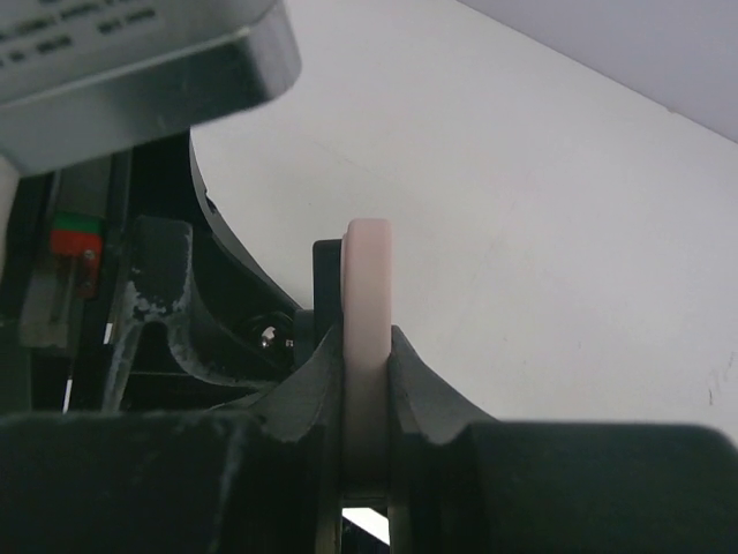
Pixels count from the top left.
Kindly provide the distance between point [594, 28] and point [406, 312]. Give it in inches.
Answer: 14.4
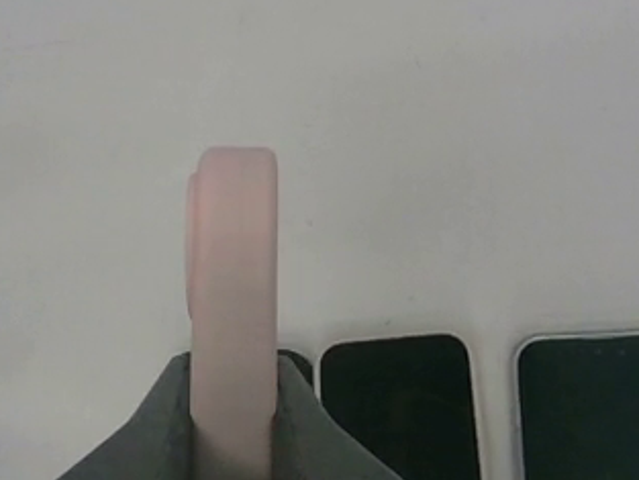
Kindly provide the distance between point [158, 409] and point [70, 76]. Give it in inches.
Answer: 16.6
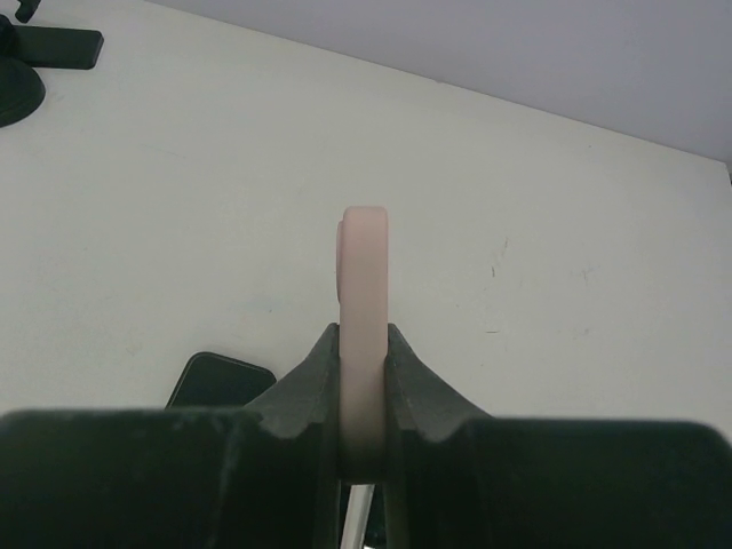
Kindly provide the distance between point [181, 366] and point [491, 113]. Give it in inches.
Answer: 19.1
